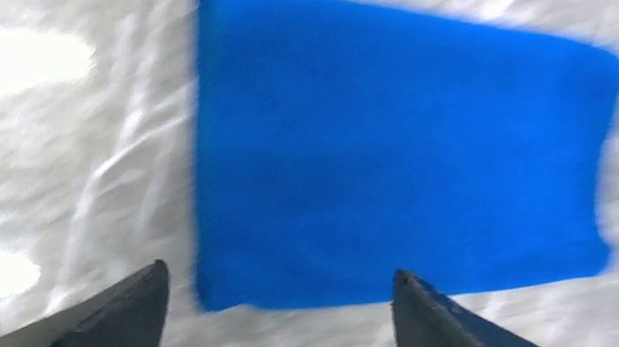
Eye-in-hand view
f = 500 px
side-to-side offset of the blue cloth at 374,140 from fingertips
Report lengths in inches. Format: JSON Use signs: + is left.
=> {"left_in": -1.9}
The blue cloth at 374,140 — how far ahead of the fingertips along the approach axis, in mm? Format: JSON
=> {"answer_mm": 143}
